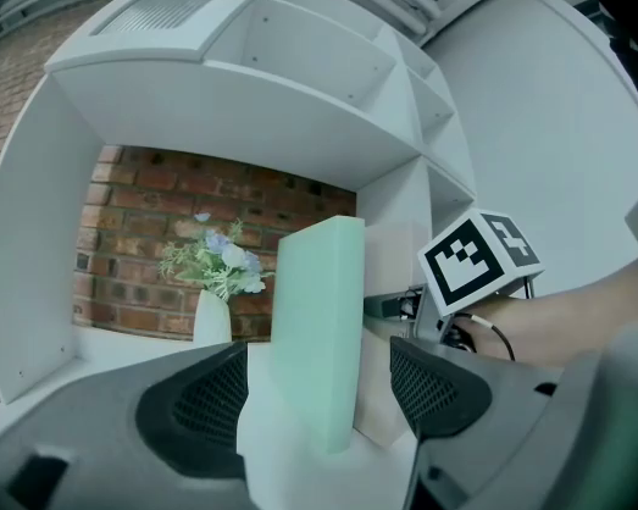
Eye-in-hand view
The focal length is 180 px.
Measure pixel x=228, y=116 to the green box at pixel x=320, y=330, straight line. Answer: 362 mm.
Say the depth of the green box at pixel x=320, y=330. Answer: 218 mm.
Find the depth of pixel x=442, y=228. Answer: 526 mm.
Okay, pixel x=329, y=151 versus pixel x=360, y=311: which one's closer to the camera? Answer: Pixel x=360, y=311.
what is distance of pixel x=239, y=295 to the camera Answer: 440 mm.
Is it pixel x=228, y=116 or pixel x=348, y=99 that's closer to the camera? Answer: Pixel x=228, y=116.
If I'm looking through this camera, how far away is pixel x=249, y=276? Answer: 311 mm.
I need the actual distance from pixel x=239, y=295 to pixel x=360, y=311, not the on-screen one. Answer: 343 mm.
